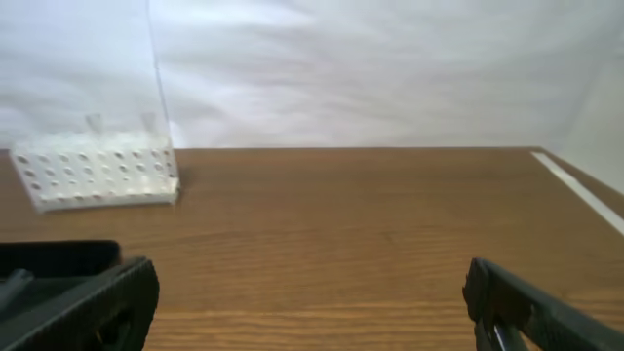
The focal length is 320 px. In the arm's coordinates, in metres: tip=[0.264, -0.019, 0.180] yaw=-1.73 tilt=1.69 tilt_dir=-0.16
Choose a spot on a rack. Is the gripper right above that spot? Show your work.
Rack: at (97, 171)
Going straight down, the gripper lands: below the picture
Offset right in the picture ~ -0.300 m
Offset up in the picture ~ 0.283 m
Picture right, in the arm's axes = (cos(yaw), sin(yaw)) = (cos(-1.73), sin(-1.73)) = (-0.159, -0.987)
Picture up, in the arm's axes = (-sin(yaw), cos(yaw)) = (0.987, -0.159)
Move = offset right * picture right + offset up * picture up = -0.300 * (-0.159, -0.987) + 0.283 * (0.987, -0.159) = (0.327, 0.251) m
New position = tip + move = (0.264, -0.019) + (0.327, 0.251) = (0.591, 0.232) m
Length of the move = sqrt(0.327**2 + 0.251**2) = 0.412 m
Lined up (within 0.02 m)? 0.412 >= 0.02, so no
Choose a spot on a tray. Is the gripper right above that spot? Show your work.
Tray: at (58, 255)
Going straight down, the gripper lands: below the picture
Offset right in the picture ~ -0.262 m
Offset up in the picture ~ 0.155 m
Picture right, in the arm's axes = (cos(yaw), sin(yaw)) = (cos(-1.73), sin(-1.73)) = (-0.159, -0.987)
Picture up, in the arm's axes = (-sin(yaw), cos(yaw)) = (0.987, -0.159)
Move = offset right * picture right + offset up * picture up = -0.262 * (-0.159, -0.987) + 0.155 * (0.987, -0.159) = (0.195, 0.234) m
New position = tip + move = (0.264, -0.019) + (0.195, 0.234) = (0.459, 0.215) m
Length of the move = sqrt(0.195**2 + 0.234**2) = 0.305 m
Lined up (within 0.02 m)? 0.305 >= 0.02, so no
